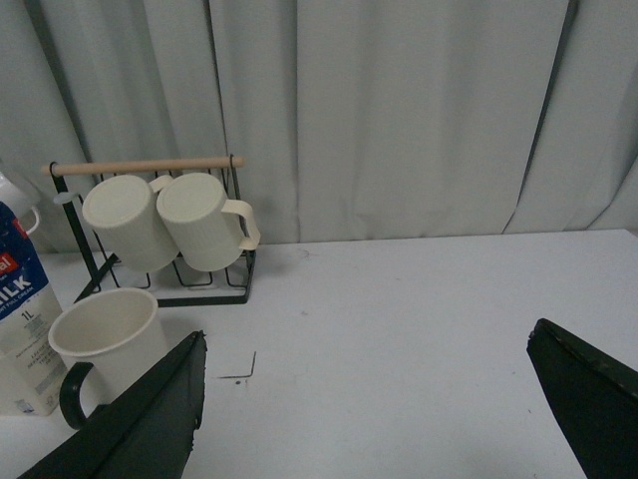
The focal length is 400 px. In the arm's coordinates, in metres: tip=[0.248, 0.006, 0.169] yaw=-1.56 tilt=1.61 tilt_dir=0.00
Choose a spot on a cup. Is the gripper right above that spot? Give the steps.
Cup: pixel (197, 214)
Where the gripper would land: below the image
Error right in the image ≈ -0.142 m
Error up in the image ≈ 0.316 m
Image right, in the arm's axes = (cos(yaw), sin(yaw)) = (cos(-1.56), sin(-1.56)) = (0.011, -1.000)
Image up, in the arm's axes = (-sin(yaw), cos(yaw)) = (1.000, 0.011)
Move = error right × image right + error up × image up = -0.142 × (0.011, -1.000) + 0.316 × (1.000, 0.011) = (0.314, 0.145) m
New position = tip + move = (0.248, 0.006) + (0.314, 0.145) = (0.562, 0.151) m
Distance to move = √(0.314² + 0.145²) = 0.346 m
Lined up (within 0.02 m)? 0.346 ≥ 0.02, so no
